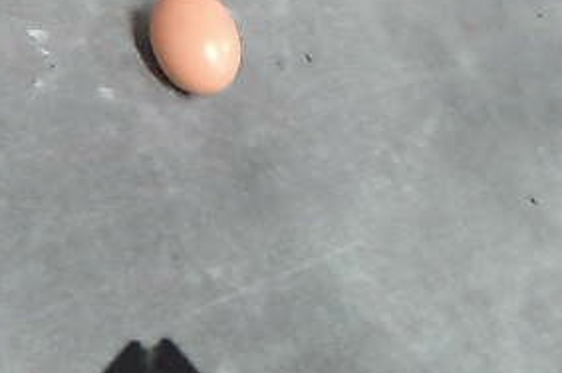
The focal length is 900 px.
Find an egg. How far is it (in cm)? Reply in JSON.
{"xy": [197, 42], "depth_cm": 44.6}
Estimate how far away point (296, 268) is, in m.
0.44
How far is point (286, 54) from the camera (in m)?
0.52
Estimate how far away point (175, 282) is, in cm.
40.2
